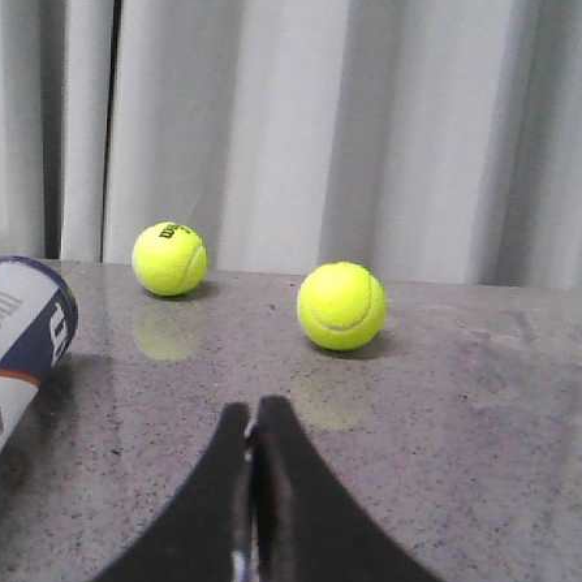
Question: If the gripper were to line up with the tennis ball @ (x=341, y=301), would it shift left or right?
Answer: Right.

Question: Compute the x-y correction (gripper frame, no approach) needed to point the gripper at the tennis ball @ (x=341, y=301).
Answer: 58 millimetres right, 112 millimetres down.

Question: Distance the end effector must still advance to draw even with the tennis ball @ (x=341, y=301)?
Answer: Roughly 332 millimetres.

